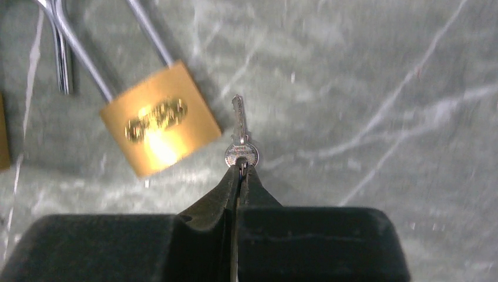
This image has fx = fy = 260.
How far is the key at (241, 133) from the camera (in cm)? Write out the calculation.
Physical span ≈ 3.3 cm
Edge pixels: (241, 100), (241, 157)
Span in pixels = 157 − 100 = 57 px
Depth = focal length × physical span ÷ span in pixels = 260 × 3.3 ÷ 57 = 15.1 cm
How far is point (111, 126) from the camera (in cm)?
14.0
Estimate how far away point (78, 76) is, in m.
0.150
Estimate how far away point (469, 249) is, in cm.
15.7
